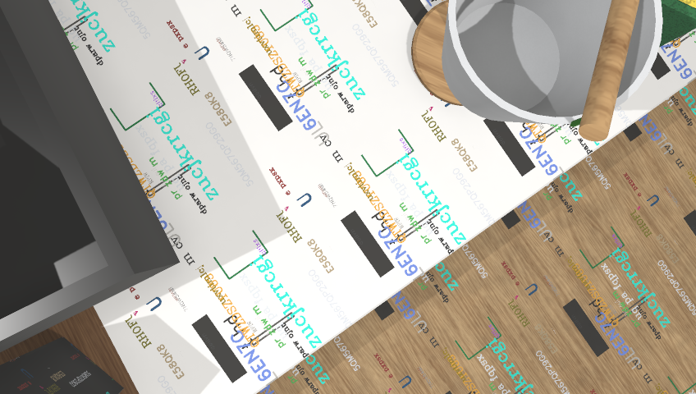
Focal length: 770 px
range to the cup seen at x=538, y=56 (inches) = 15
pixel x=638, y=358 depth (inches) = 59
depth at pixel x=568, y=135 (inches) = 30
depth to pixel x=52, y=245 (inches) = 28
